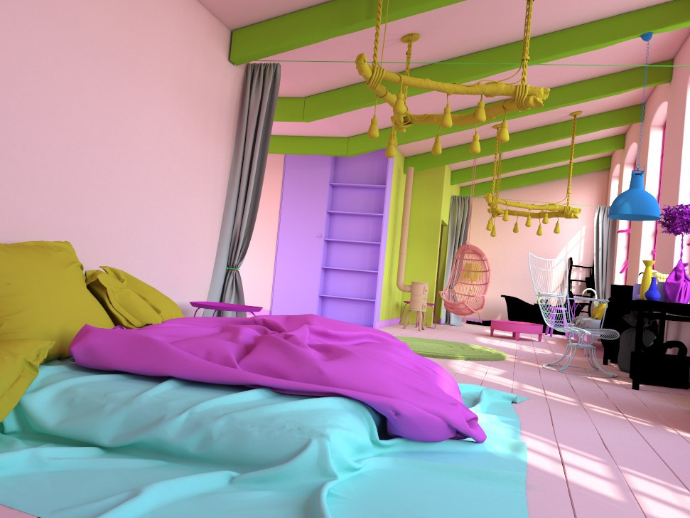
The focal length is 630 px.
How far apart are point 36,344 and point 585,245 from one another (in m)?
13.7

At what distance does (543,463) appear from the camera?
286 cm

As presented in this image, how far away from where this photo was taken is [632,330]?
7.15m

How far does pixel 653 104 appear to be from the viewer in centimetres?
973

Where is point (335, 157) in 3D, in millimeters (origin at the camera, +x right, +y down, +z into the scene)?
(-170, -1733, 10806)

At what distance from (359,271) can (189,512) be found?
28.7 ft

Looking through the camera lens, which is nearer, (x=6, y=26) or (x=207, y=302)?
(x=6, y=26)

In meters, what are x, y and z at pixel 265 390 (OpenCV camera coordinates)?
(-0.34, 0.56, 2.69)

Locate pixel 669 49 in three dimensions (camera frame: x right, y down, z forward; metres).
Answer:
(4.18, -2.70, 8.15)

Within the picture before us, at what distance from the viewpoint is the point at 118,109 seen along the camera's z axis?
436 centimetres

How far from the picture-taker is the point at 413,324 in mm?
12274

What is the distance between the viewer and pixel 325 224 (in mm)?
10612

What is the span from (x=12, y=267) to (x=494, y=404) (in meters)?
3.03

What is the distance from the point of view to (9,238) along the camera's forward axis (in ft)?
11.6

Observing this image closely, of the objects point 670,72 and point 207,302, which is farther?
point 670,72

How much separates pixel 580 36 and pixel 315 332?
5.30m

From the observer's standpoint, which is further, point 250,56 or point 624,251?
point 624,251

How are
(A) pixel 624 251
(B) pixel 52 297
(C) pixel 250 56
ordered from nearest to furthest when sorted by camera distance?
(B) pixel 52 297 < (C) pixel 250 56 < (A) pixel 624 251

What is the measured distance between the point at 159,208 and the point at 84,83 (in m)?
1.18

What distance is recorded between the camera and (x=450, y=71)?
7297 millimetres

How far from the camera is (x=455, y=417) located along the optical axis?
2.82m

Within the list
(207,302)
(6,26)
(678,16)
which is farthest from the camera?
(678,16)

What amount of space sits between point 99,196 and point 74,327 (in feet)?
4.50
